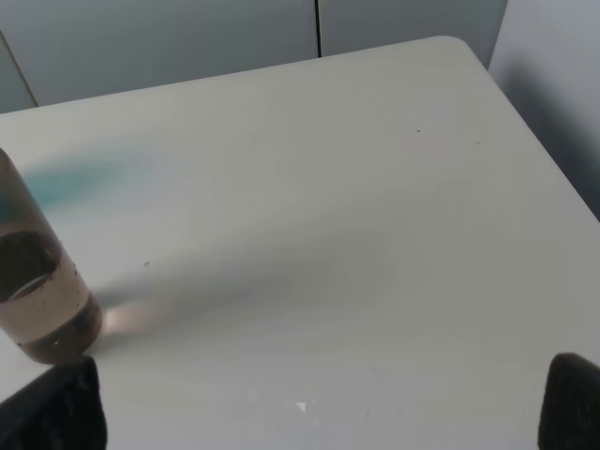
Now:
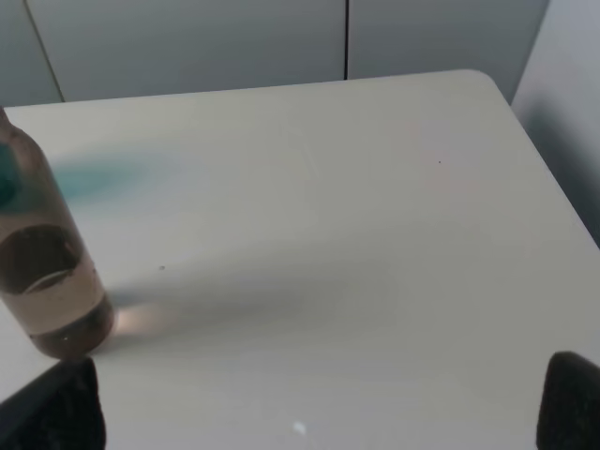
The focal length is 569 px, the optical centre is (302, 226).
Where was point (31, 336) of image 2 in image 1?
[20, 344]
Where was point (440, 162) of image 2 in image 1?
[418, 132]
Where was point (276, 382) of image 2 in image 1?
[269, 366]
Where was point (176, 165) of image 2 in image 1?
[154, 160]
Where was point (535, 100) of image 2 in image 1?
[512, 62]
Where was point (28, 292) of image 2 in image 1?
[11, 300]
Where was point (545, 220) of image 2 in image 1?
[527, 181]
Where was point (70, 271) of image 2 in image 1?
[50, 275]
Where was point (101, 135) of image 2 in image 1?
[76, 136]
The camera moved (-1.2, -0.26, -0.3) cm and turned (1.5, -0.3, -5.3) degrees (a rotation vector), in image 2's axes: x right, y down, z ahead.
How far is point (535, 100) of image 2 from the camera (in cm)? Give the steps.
Same point in image 1: (512, 62)
Lens distortion: small
Without the rotation = (512, 62) rotated by (-1.5, 0.3, 5.3) degrees = (527, 98)
Disparity in x = 527 - 535 = -8 px, too small to triangulate
Estimated depth ≈ 75.4 cm
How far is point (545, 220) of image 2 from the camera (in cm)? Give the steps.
Same point in image 1: (527, 181)
Lens distortion: small
Without the rotation = (527, 181) rotated by (-1.5, 0.3, 5.3) degrees = (533, 217)
Disparity in x = 533 - 545 = -12 px
Pixels from centre = 533 - 302 = 231 px
Depth = (focal length * move right - pixels from centre * move ahead) / disparity = (569 * (-1.2) - 231 * (-0.3)) / (-12) = (-682.8 - (-69.3)) / (-12) = -613.5 / (-12) = 51.1 cm
